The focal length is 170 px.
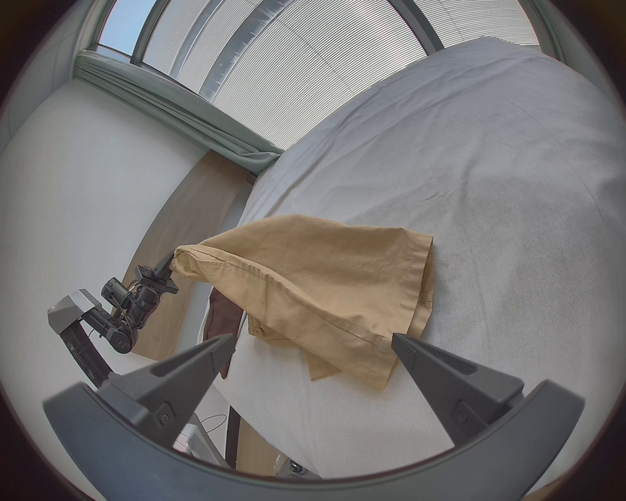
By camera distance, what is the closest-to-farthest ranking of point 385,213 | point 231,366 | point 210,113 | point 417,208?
1. point 417,208
2. point 385,213
3. point 231,366
4. point 210,113

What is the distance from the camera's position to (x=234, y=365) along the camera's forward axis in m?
0.409

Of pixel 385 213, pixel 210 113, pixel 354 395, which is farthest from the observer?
pixel 210 113

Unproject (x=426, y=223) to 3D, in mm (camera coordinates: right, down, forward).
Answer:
(168, -39, 217)

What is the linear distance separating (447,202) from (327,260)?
0.200m

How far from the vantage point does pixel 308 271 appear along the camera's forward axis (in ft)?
0.822

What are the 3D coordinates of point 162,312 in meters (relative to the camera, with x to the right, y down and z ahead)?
(-0.794, 0.325, 0.676)

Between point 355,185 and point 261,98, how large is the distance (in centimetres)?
109.9

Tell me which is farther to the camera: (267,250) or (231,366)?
(231,366)

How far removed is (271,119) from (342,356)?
1.392m

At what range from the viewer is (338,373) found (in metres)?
0.216

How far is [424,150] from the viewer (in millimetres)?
269

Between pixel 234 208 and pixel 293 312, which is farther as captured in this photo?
pixel 234 208

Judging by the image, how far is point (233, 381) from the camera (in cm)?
38.3

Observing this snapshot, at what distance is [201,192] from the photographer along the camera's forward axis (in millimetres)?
1014

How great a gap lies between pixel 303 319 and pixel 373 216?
21.7 cm

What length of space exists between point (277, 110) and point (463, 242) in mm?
1313

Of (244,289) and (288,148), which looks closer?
(244,289)

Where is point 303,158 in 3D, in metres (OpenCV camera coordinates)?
(-0.042, -0.445, 0.752)

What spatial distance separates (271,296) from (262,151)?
1274mm

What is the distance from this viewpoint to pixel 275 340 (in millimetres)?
335

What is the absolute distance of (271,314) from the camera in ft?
0.799

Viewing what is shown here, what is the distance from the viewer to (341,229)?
23.3cm
